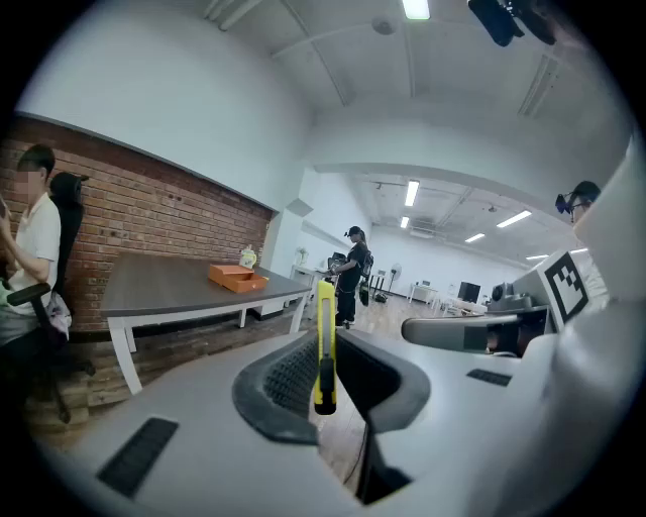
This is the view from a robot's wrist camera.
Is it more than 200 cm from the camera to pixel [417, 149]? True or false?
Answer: false
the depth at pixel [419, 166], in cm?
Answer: 126.5 cm
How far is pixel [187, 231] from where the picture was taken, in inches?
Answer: 40.3 in
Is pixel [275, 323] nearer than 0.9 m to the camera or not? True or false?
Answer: false
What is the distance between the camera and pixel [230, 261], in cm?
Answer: 148.2 cm
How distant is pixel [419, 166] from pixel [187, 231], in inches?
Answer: 89.0 in
